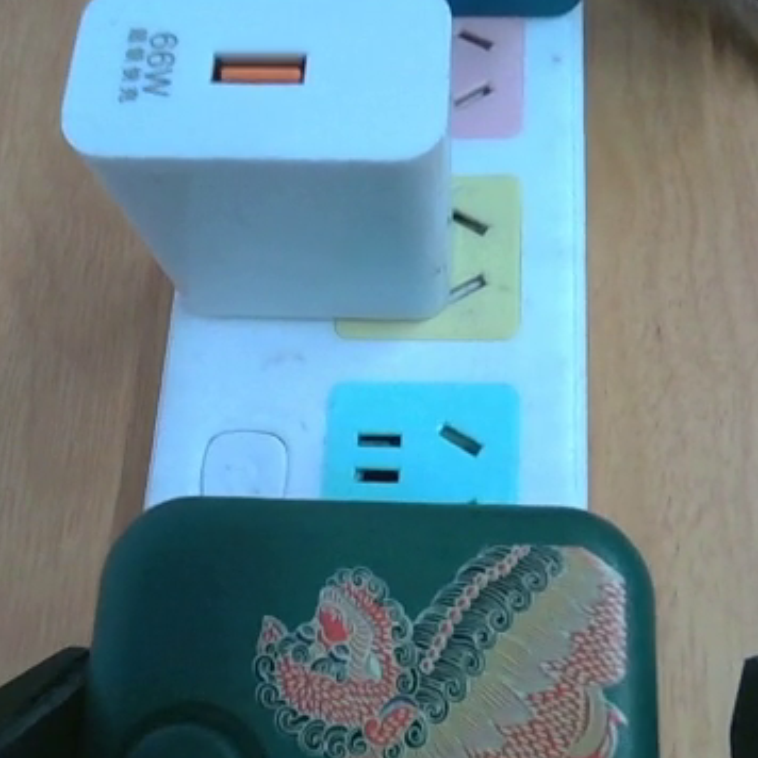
The white charger sits toward which compass direction, east or west, if this photo was taken with the camera level and looking south?

east

If y grows downward from the top of the photo, does the dark green cube @ (369,720) have a bigger y than the white charger?

yes

For someone standing in front of the camera and facing it, is the white charger to their right or left?

right

